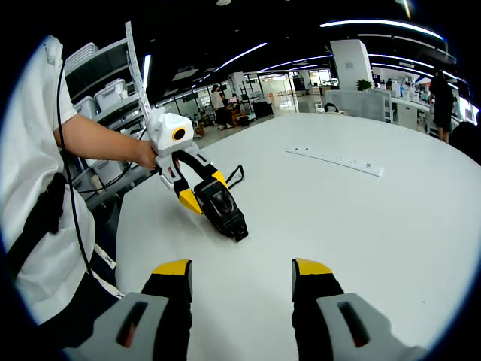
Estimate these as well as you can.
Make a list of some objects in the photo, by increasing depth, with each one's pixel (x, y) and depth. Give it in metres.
white power strip: [368, 168]; 0.294 m
metal shelf: [126, 122]; 1.615 m
white pillar: [305, 74]; 4.555 m
white pillar: [236, 79]; 4.868 m

